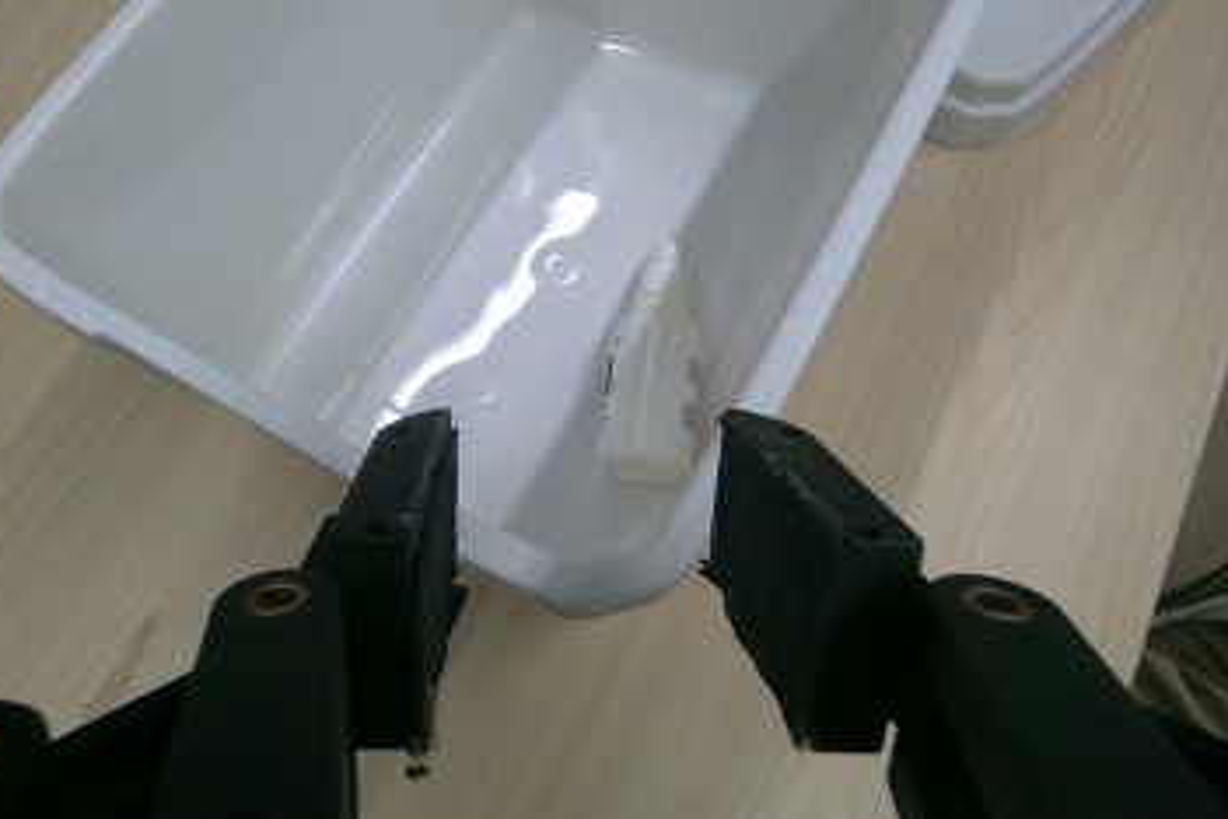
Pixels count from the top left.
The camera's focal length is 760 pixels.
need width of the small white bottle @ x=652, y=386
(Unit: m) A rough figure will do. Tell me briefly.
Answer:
To fit around the small white bottle @ x=652, y=386, the fingers should spread 0.03 m.
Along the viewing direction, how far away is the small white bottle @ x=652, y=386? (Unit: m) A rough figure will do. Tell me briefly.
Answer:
The depth of the small white bottle @ x=652, y=386 is 0.26 m.
